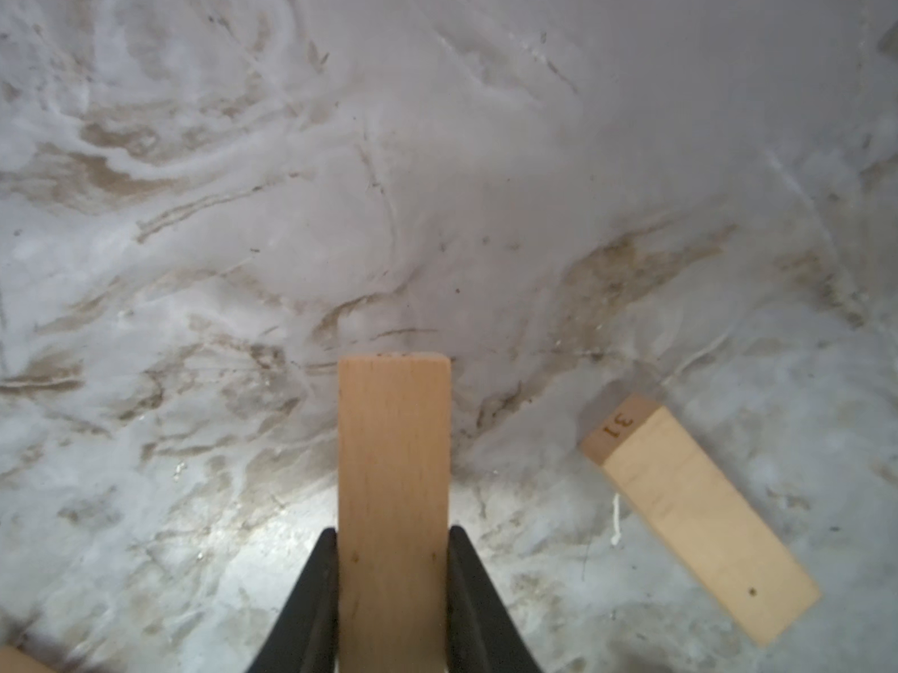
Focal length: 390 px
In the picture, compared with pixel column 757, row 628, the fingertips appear higher.
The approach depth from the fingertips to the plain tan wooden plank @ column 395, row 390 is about 0.7 cm.
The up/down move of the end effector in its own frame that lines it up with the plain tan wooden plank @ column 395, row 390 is 4.0 cm up.
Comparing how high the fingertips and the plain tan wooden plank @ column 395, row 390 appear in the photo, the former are lower.
